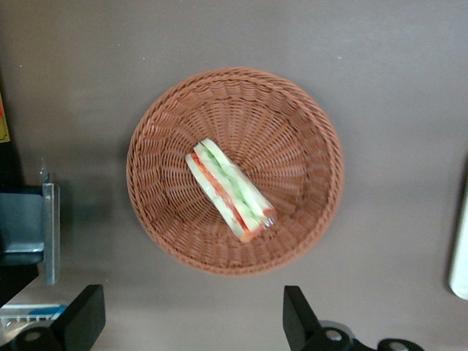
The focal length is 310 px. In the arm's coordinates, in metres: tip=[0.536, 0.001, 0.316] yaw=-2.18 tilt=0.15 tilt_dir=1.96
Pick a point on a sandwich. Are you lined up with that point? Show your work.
Sandwich: pixel (243, 207)
Spot straight below the gripper: (223, 181)
Error right in the image ≈ 0.026 m
Error up in the image ≈ -0.026 m
Image right, in the arm's axes = (cos(yaw), sin(yaw)) = (cos(-2.18), sin(-2.18)) = (-0.572, -0.820)
Image up, in the arm's axes = (-sin(yaw), cos(yaw)) = (0.820, -0.572)
Move = error right · image right + error up · image up = 0.026 · (-0.572, -0.820) + (-0.026) · (0.820, -0.572) = (-0.036, -0.006) m
New position = tip + move = (0.536, 0.001) + (-0.036, -0.006) = (0.500, -0.005) m
Distance to move = √((-0.036)² + (-0.006)²) = 0.036 m
Lined up (within 0.02 m)? 0.036 ≥ 0.02, so no
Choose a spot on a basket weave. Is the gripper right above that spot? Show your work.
Basket weave: pixel (272, 129)
Spot straight below the gripper: (223, 181)
Error right in the image ≈ 0.065 m
Error up in the image ≈ 0.059 m
Image right, in the arm's axes = (cos(yaw), sin(yaw)) = (cos(-2.18), sin(-2.18)) = (-0.572, -0.820)
Image up, in the arm's axes = (-sin(yaw), cos(yaw)) = (0.820, -0.572)
Move = error right · image right + error up · image up = 0.065 · (-0.572, -0.820) + 0.059 · (0.820, -0.572) = (0.011, -0.087) m
New position = tip + move = (0.536, 0.001) + (0.011, -0.087) = (0.547, -0.086) m
Distance to move = √(0.011² + (-0.087)²) = 0.088 m
Lined up (within 0.02 m)? 0.088 ≥ 0.02, so no
